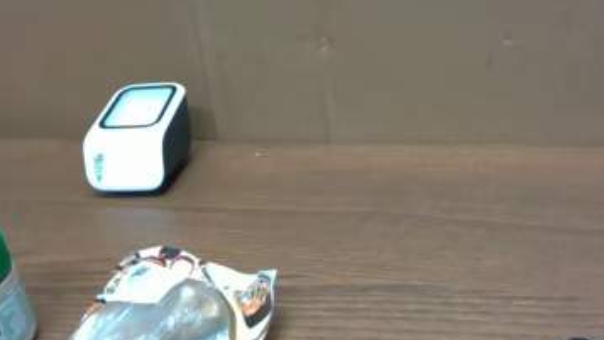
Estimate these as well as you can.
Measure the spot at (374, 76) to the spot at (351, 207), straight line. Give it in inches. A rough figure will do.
Close to 7 inches.
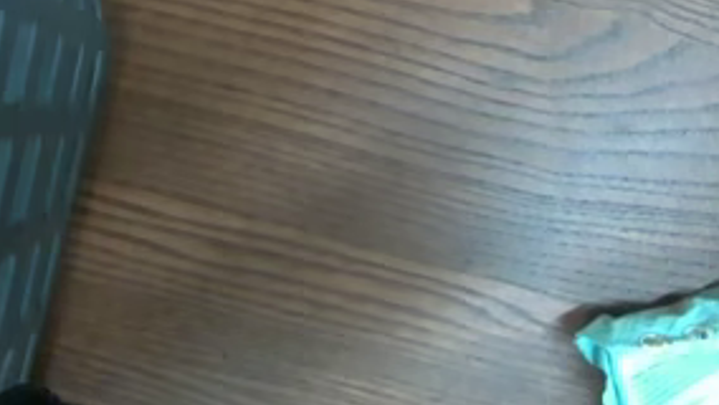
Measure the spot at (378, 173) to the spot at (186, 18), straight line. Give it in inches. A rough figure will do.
Close to 4 inches.
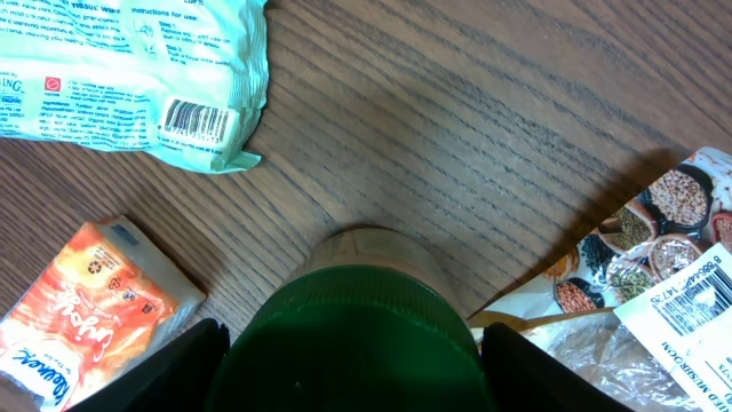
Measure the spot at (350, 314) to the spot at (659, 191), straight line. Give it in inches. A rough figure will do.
Close to 5 inches.
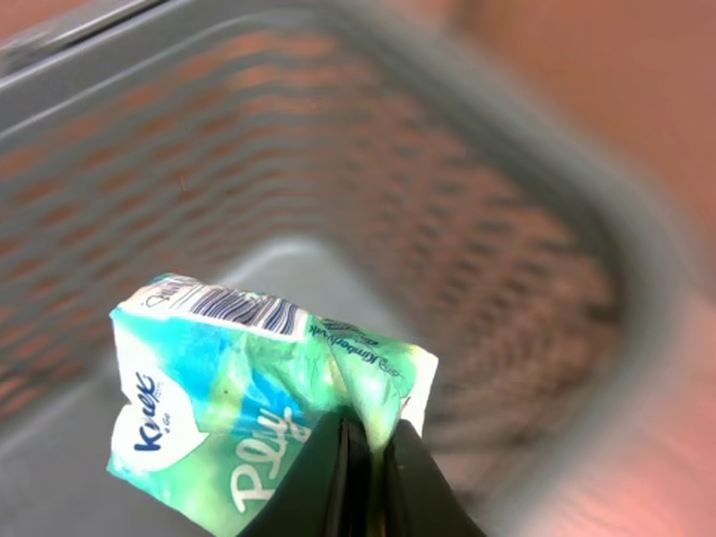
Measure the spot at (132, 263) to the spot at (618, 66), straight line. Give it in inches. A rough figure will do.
Close to 19 inches.
